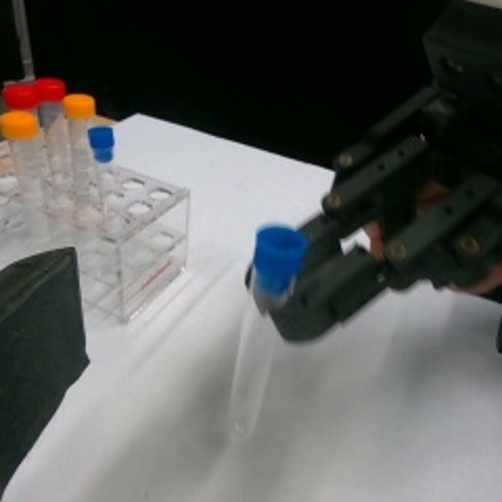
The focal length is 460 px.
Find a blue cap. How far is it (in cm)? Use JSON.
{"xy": [281, 243], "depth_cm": 14.9}
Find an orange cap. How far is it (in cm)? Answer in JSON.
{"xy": [19, 124], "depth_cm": 27.9}
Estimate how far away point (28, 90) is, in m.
0.305
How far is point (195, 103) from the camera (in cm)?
118.4
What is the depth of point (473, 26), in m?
0.146
